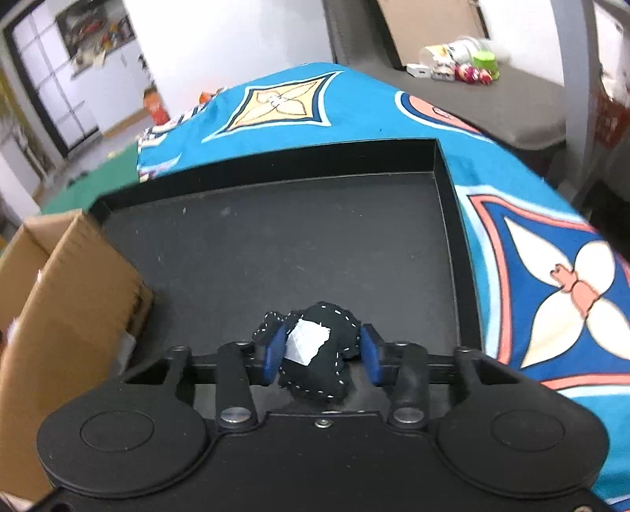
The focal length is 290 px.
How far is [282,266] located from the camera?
19.9 cm

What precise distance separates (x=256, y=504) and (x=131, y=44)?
104.72 inches

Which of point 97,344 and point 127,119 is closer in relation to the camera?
point 97,344

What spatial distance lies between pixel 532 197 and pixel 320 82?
351 millimetres

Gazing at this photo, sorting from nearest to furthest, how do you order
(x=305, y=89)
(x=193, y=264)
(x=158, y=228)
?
(x=193, y=264)
(x=158, y=228)
(x=305, y=89)

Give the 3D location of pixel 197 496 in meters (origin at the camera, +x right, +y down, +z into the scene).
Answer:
(-0.020, 0.038, 0.033)

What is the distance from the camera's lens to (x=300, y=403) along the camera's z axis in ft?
0.431

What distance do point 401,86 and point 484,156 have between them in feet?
0.983

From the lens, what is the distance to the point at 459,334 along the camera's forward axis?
146 mm

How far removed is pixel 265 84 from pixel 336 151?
33.3cm

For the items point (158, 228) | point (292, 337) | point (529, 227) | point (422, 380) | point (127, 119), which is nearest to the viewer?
point (422, 380)

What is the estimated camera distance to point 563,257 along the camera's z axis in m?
0.154

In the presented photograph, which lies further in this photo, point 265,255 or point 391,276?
point 265,255

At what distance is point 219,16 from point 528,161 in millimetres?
1360

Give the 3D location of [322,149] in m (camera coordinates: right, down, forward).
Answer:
(0.000, -0.089, 0.227)

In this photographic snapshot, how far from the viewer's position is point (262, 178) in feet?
0.834

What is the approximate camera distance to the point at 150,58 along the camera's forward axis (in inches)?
36.34

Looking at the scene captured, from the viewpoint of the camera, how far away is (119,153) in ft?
1.439

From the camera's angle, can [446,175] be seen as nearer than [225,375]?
No

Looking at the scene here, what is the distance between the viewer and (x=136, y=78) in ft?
5.482

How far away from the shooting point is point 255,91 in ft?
1.443

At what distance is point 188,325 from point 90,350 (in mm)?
73

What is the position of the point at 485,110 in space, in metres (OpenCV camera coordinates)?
(0.233, -0.214, 0.336)
